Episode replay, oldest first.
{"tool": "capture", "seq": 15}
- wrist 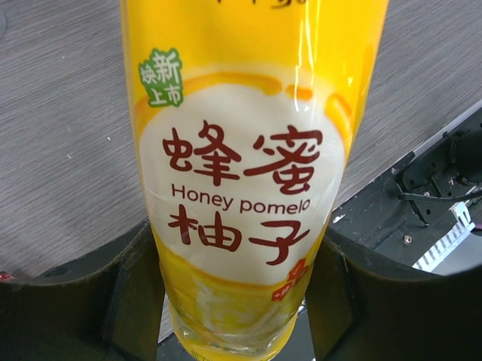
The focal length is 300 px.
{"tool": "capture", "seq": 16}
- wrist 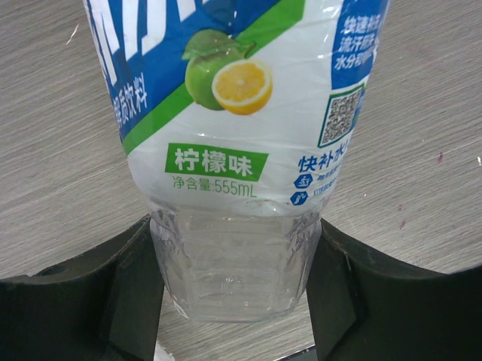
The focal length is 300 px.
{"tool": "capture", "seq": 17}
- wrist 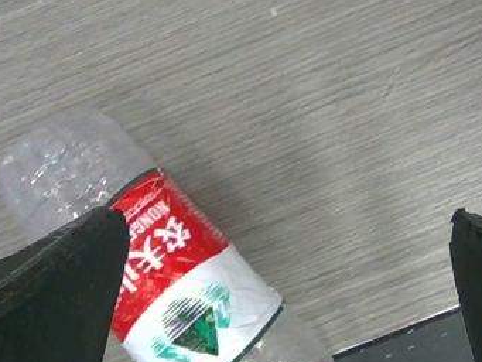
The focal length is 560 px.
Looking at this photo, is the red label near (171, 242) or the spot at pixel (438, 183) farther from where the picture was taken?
the spot at pixel (438, 183)
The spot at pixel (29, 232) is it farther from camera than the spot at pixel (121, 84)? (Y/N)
N
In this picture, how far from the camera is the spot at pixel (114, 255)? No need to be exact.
6 inches
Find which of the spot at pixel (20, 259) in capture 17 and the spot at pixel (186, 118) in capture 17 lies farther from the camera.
the spot at pixel (186, 118) in capture 17
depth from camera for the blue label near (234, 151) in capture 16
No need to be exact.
3 inches
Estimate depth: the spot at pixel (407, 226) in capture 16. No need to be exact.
11 inches
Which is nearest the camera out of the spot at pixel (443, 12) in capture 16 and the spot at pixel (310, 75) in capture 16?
the spot at pixel (310, 75) in capture 16
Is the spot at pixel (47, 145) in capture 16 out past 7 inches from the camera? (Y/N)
Y
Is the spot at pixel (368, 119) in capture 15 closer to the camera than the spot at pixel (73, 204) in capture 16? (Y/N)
N
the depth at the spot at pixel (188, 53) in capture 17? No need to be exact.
11 inches
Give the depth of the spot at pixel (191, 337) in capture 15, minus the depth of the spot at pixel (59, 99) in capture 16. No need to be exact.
-7 inches
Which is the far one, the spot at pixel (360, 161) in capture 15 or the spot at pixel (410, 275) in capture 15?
the spot at pixel (360, 161) in capture 15
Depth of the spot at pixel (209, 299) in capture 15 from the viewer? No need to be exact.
4 inches
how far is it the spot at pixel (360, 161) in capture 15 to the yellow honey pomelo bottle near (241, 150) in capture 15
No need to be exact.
12 inches
